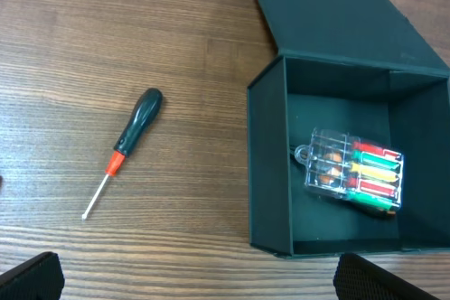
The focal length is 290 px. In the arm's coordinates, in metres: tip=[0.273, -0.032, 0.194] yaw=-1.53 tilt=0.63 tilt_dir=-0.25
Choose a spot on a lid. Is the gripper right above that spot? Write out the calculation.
Lid: at (354, 31)
Where the gripper would land: (156, 224)
Gap right in the image ≈ 0.199 m
Gap up in the image ≈ 0.205 m
Image right, in the arm's axes = (cos(yaw), sin(yaw)) = (cos(-1.53), sin(-1.53)) = (0.041, -0.999)
Image up, in the arm's axes = (-sin(yaw), cos(yaw)) = (0.999, 0.041)
Move = gap right · image right + gap up · image up = 0.199 · (0.041, -0.999) + 0.205 · (0.999, 0.041) = (0.213, -0.190) m
Goal = tip + move = (0.273, -0.032) + (0.213, -0.190) = (0.486, -0.222) m
Distance to move = √(0.213² + (-0.190)²) = 0.285 m
Lined up (within 0.02 m)? 0.285 ≥ 0.02, so no
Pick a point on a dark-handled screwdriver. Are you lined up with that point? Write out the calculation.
Dark-handled screwdriver: at (147, 107)
Where the gripper would land: (156, 224)
Gap right in the image ≈ -0.014 m
Gap up in the image ≈ 0.116 m
Image right, in the arm's axes = (cos(yaw), sin(yaw)) = (cos(-1.53), sin(-1.53)) = (0.041, -0.999)
Image up, in the arm's axes = (-sin(yaw), cos(yaw)) = (0.999, 0.041)
Move = gap right · image right + gap up · image up = -0.014 · (0.041, -0.999) + 0.116 · (0.999, 0.041) = (0.115, 0.019) m
Goal = tip + move = (0.273, -0.032) + (0.115, 0.019) = (0.388, -0.013) m
Distance to move = √(0.115² + 0.019²) = 0.117 m
Lined up (within 0.02 m)? 0.117 ≥ 0.02, so no
